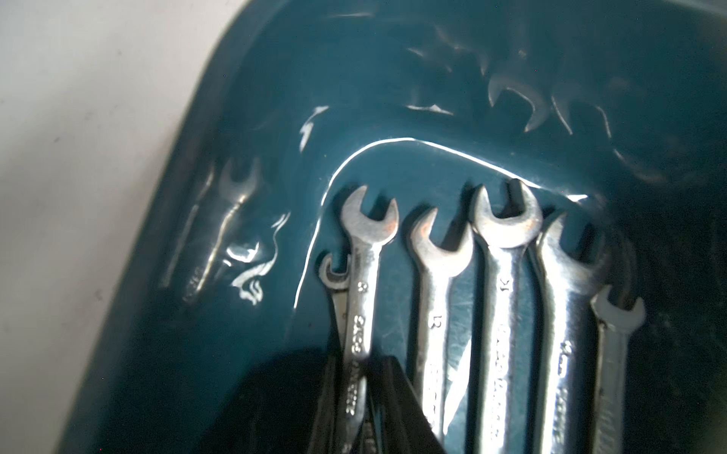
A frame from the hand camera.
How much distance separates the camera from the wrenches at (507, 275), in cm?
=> approximately 10.2 cm
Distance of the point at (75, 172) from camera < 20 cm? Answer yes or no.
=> yes
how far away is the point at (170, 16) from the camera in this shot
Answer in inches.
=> approximately 4.5 in
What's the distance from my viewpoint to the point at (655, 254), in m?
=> approximately 0.102 m
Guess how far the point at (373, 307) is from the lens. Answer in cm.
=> approximately 9.6 cm
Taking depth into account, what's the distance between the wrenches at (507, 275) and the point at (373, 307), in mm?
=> approximately 56 mm
